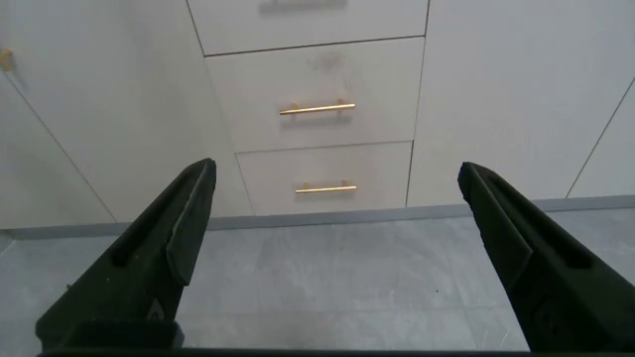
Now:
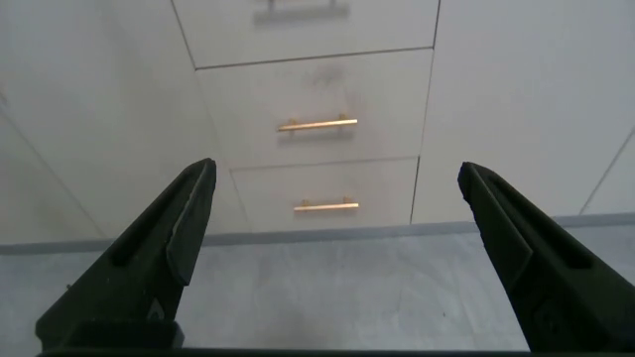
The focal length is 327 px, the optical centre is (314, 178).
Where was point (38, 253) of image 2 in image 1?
[49, 238]
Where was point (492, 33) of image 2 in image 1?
[479, 22]
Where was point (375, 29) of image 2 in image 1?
[371, 18]
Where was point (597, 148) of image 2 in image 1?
[580, 133]
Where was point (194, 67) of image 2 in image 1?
[203, 55]
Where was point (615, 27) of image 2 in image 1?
[591, 17]
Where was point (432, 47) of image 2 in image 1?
[423, 35]
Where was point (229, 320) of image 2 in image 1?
[234, 298]
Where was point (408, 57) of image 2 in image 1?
[401, 44]
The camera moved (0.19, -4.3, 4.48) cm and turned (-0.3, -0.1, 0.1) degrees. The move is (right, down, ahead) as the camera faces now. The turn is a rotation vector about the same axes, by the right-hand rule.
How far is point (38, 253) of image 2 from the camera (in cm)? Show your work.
Match in image 1: (49, 238)
Lens distortion: small
With the camera's turn undone = (49, 238) rotated by (0.3, 0.1, -0.1) degrees = (50, 237)
Parallax in y = 237 - 253 = -16 px
Pixels from centre = 237 - 178 = 59 px
Depth = (focal length * move down - pixels from centre * move ahead) / parallax = (327 * (-4.3) - 59 * 4.48) / (-16) = (-1406.1 - 264.32) / (-16) = -1670.42 / (-16) = 104.4 cm
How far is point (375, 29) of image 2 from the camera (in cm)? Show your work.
Match in image 1: (371, 18)
Lens distortion: small
With the camera's turn undone = (371, 18) rotated by (0.3, 0.1, -0.1) degrees = (371, 16)
Parallax in y = 16 - 29 = -13 px
Pixels from centre = 16 - 178 = -162 px
Depth = (focal length * move down - pixels from centre * move ahead) / parallax = (327 * (-4.3) - (-162) * 4.48) / (-13) = (-1406.1 - (-725.76)) / (-13) = -680.34 / (-13) = 52.3 cm
